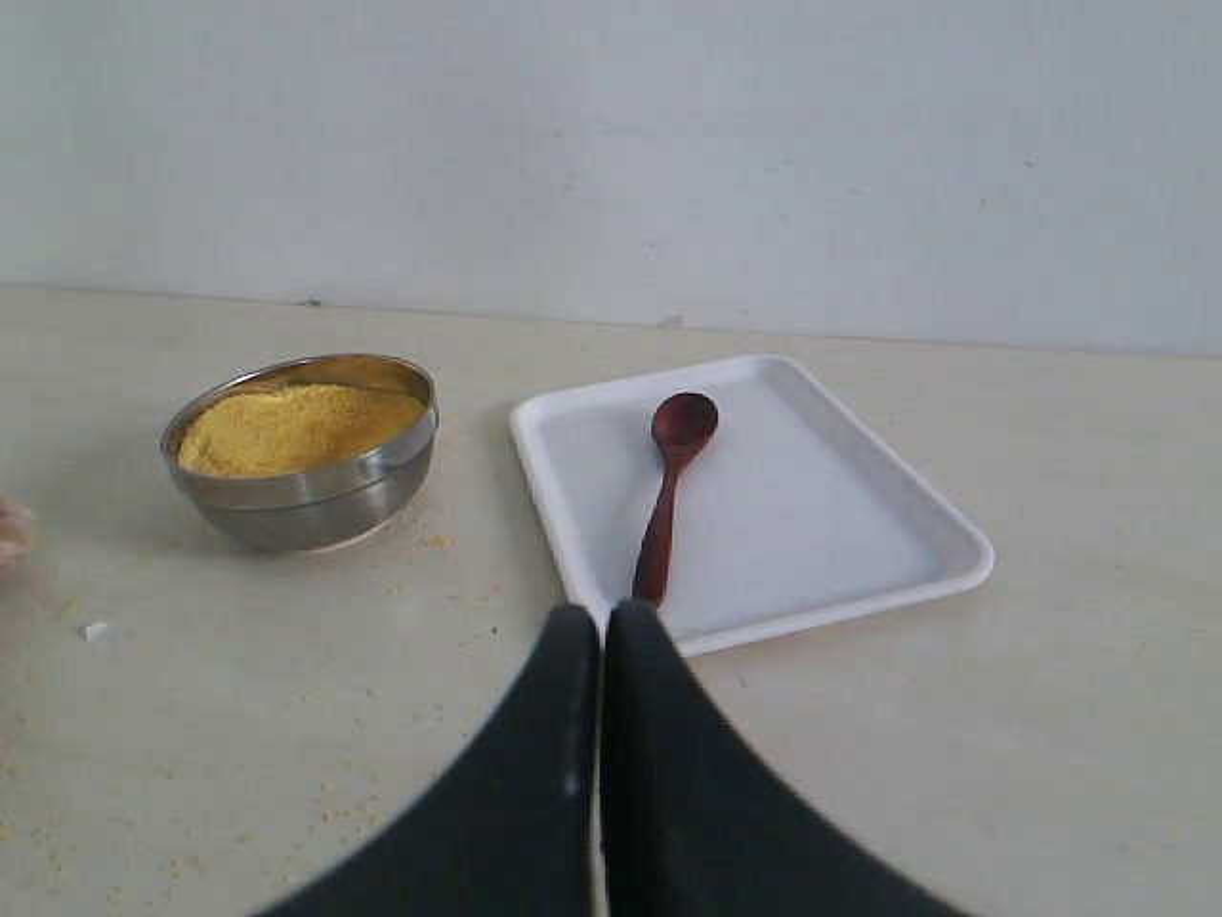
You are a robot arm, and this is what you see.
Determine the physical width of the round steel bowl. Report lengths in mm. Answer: About 127 millimeters.
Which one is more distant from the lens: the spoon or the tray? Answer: The spoon.
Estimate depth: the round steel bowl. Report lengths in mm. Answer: About 456 millimeters.
